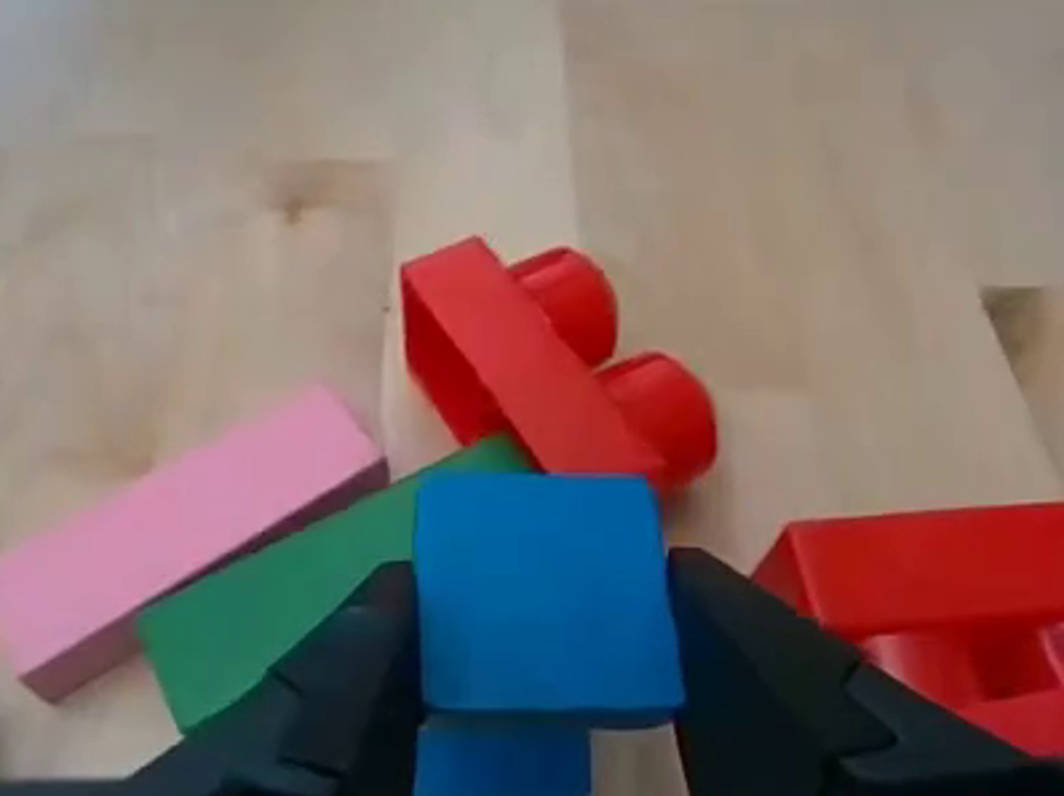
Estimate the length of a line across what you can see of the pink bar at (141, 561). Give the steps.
Physical size ~ 7.4 cm
Edges: (2, 643), (361, 432)
Apparent size = sqrt((361 - 2)**2 + (643 - 432)**2) = 416 px
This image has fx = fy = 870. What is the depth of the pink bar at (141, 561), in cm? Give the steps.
Distance from the camera = focal length * physical size / apparent size = 870 * 7.4 / 416 = 15.5 cm
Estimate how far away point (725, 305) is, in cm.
20.4
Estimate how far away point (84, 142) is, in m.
0.24
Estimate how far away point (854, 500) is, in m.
0.17
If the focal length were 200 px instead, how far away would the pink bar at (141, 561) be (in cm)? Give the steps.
Distance from the camera = focal length * physical size / apparent size = 200 * 7.4 / 416 = 3.6 cm
